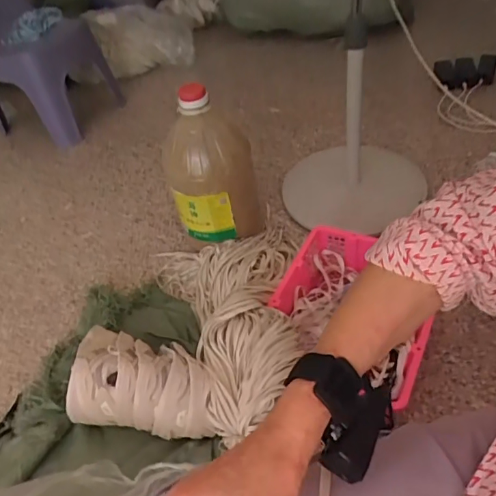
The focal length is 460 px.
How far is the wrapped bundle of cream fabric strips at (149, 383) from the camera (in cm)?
87.7
